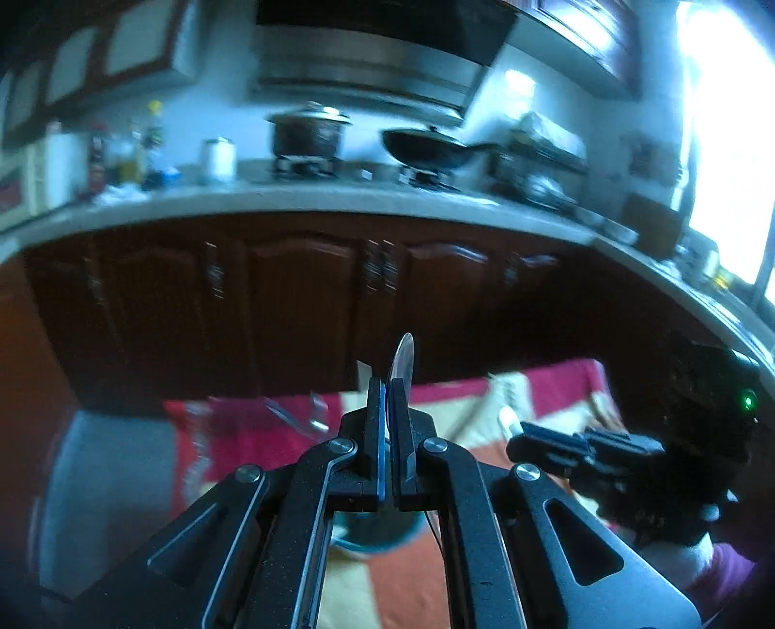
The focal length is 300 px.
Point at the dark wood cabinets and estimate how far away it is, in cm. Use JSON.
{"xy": [301, 300], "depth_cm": 75.4}
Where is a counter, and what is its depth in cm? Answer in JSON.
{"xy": [339, 199], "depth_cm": 62.1}
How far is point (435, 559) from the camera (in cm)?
27.5
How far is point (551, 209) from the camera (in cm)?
116.1
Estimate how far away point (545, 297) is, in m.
0.984
